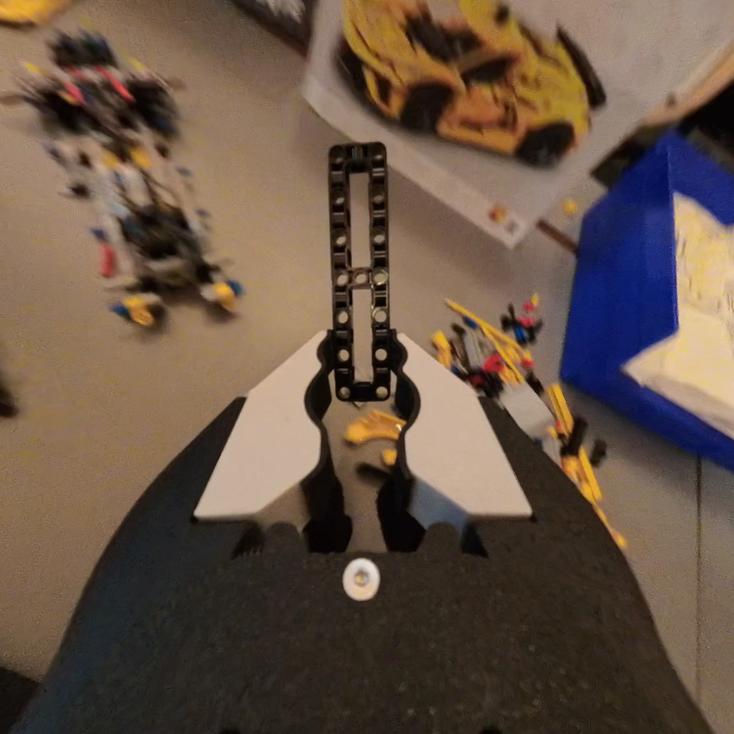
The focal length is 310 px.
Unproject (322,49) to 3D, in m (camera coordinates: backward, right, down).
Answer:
(-0.275, -0.040, -0.283)

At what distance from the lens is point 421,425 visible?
0.084 m

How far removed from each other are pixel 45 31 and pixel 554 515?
1.511 ft

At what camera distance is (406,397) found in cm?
10.2

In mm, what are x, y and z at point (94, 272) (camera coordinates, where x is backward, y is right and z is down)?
(-201, -178, -62)

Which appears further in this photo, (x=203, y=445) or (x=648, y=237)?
(x=648, y=237)

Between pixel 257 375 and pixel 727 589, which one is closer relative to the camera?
pixel 257 375

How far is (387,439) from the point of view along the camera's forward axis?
0.226m

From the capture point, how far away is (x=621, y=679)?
40 millimetres

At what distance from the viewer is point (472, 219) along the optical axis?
0.335 meters

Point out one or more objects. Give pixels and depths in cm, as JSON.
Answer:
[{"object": "chassis", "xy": [139, 206], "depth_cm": 17.9}, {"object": "blue bin", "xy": [635, 297], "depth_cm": 25.3}]

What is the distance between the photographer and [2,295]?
18.2cm

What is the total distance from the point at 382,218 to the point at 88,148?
0.806 feet

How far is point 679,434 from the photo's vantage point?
0.893 ft

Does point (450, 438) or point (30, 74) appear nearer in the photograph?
point (450, 438)

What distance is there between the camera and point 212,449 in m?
0.077

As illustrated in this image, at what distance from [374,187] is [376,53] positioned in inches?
9.14

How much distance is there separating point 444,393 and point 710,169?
47.9 cm
